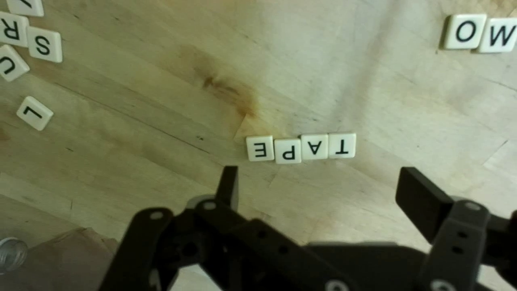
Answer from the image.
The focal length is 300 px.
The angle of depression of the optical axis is 64 deg.
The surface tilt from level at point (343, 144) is 4 deg.
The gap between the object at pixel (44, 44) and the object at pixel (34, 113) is 1.2 inches.
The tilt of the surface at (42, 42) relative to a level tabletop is 2 deg.
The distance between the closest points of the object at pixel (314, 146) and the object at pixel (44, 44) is 6.5 inches.
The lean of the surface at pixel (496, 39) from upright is 88 deg.
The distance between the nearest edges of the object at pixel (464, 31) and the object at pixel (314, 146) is 3.4 inches.
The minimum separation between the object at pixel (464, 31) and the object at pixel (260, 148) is 4.6 inches.
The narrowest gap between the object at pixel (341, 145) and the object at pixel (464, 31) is 2.8 inches.
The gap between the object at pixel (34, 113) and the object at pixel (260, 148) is 5.4 inches.
